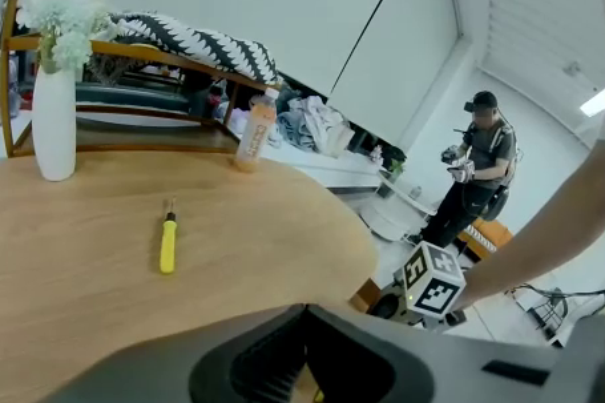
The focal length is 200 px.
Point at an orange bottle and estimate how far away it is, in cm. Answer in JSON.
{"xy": [262, 115], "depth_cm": 44.4}
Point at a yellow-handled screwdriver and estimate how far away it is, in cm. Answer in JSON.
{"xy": [168, 242], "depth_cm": 23.9}
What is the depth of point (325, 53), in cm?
107.4
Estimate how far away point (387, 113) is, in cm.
203.3
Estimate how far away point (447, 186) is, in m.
3.163
